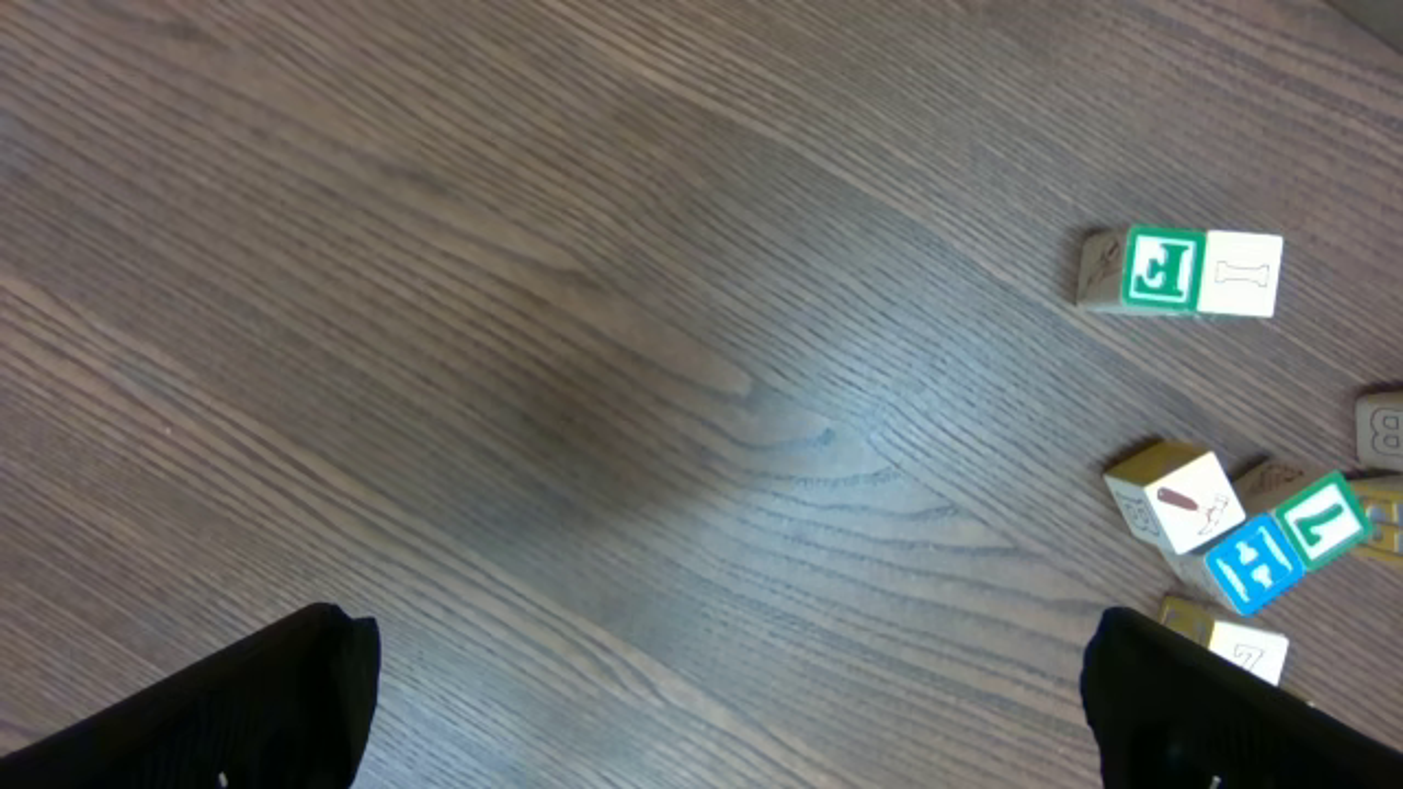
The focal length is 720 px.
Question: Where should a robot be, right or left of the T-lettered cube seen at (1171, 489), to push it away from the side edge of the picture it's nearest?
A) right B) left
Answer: A

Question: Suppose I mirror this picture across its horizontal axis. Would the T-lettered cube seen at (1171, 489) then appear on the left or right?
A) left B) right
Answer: B

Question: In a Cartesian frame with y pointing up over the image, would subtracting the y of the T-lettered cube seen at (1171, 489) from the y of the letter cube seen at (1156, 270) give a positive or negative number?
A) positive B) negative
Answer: A

